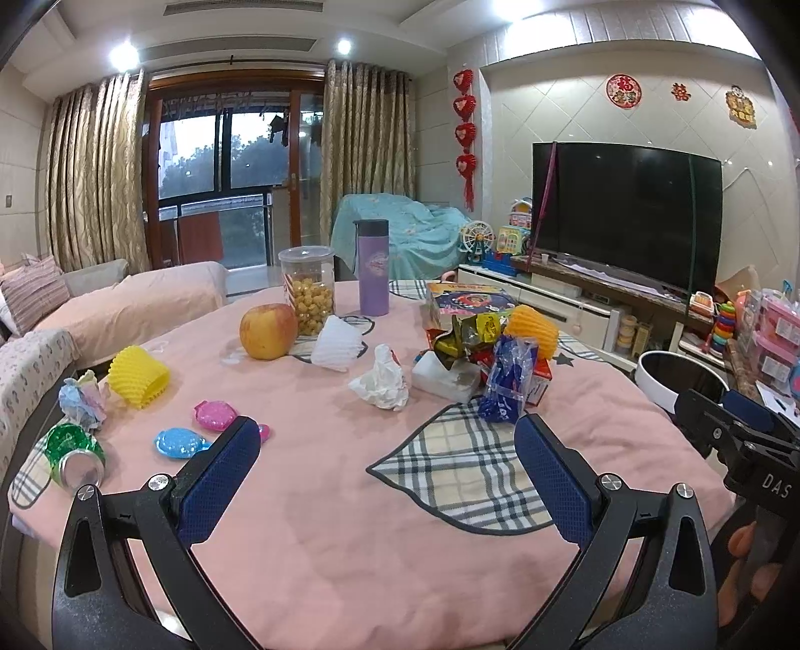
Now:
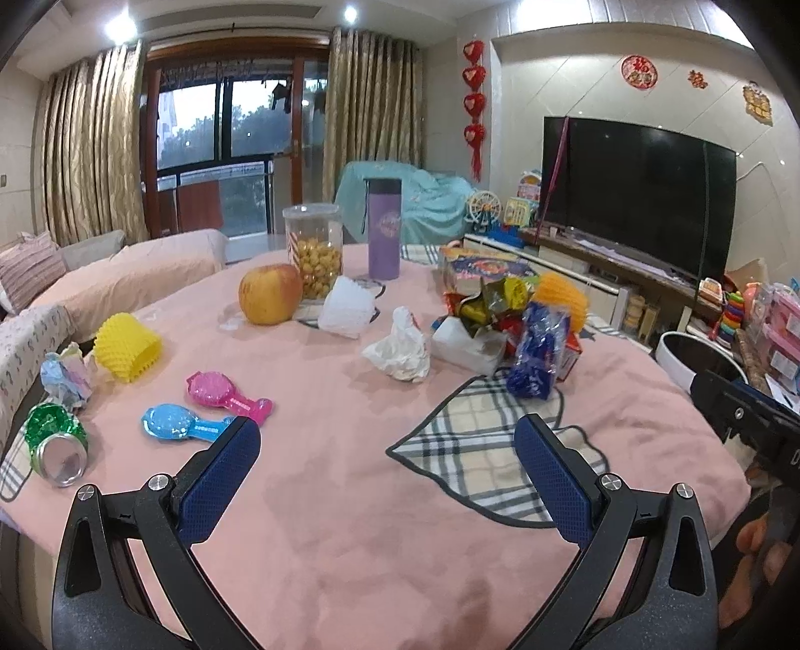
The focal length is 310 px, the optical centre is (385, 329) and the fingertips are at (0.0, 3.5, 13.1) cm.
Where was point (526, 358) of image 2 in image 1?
[495, 387]
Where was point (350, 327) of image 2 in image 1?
[340, 362]
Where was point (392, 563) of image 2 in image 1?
[370, 569]
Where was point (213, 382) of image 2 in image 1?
[218, 410]
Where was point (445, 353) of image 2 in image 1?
[423, 384]
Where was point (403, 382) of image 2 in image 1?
[385, 410]
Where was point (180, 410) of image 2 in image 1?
[188, 433]
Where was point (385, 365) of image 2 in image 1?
[368, 396]
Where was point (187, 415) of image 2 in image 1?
[195, 437]
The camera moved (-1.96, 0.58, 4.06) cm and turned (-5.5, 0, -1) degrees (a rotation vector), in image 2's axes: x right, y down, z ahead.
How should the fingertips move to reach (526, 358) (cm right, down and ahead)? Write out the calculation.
In image 1: (495, 387)
Lens distortion: too large to triangulate
Depth by eye ~ 27.1 cm
Right of the camera ~ 13.5 cm
Down from the camera ~ 2.8 cm
Offset = (right, down, depth) - fingertips = (13.5, 2.8, 27.1) - (0.0, 3.5, 13.1) = (13.5, -0.7, 14.0) cm
Between the fingers? no
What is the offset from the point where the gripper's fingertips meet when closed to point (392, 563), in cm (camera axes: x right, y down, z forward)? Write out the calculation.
In image 1: (370, 569)
Lens distortion: too large to triangulate
Depth by eye ~ 14.5 cm
Right of the camera ~ 0.4 cm
Down from the camera ~ 13.9 cm
Offset = (right, down, depth) - fingertips = (0.4, 13.9, 14.5) - (0.0, 3.5, 13.1) = (0.4, 10.4, 1.4) cm
Between the fingers? no
